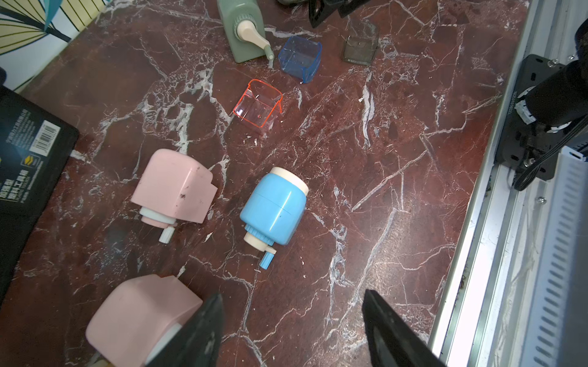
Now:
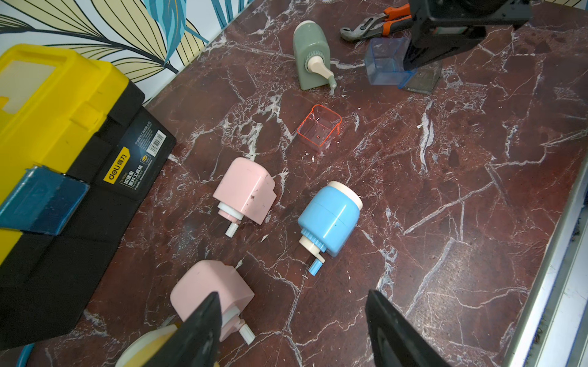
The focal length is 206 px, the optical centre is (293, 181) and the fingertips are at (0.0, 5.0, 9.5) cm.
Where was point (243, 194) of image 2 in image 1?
[170, 194]
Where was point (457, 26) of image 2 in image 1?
out of view
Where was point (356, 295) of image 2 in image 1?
[310, 279]
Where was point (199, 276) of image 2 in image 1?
[122, 301]
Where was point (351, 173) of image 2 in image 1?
[297, 154]
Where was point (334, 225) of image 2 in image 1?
[279, 217]
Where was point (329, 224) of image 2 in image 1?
[273, 216]
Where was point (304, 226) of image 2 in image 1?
[247, 222]
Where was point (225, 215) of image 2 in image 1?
[151, 221]
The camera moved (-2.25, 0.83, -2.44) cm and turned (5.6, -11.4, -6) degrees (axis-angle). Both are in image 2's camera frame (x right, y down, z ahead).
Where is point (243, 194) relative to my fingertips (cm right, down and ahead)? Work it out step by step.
Same point in image 1: (170, 194)
Lens distortion: small
Without the rotation = (170, 194) rotated by (-5.6, 11.4, 6) degrees = (218, 202)
Parallax in x = 218 − 243 = -25 px
Pixels from centre = 218 − 293 = -75 px
Depth = (focal length × move right − pixels from centre × move ahead) / parallax = (206 × (-2.25) − (-75) × (-2.44)) / (-25) = (-463.5 − 183) / (-25) = -646.5 / (-25) = 25.9 cm
Right of the camera = (x − centre x) × depth / focal length = (243 − 293) × 25.9 / 206 = -6.3 cm
Down from the camera = (y − centre y) × depth / focal length = (194 − 181) × 25.9 / 206 = 1.6 cm
Offset = (right, down, depth) − fingertips = (-6.3, 1.6, 25.9) − (0.0, 5.0, 9.5) = (-6.3, -3.4, 16.4) cm
Between the fingers? no
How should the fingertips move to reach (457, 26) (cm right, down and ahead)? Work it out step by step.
Same point in image 1: out of view, so can't triangulate
Depth ≈ 18.8 cm
Right of the camera ≈ 15.0 cm
Down from the camera ≈ -13.3 cm
Offset = (right, down, depth) − fingertips = (15.0, -13.3, 18.8) − (0.0, 5.0, 9.5) = (15.0, -18.3, 9.3) cm
Between the fingers? no
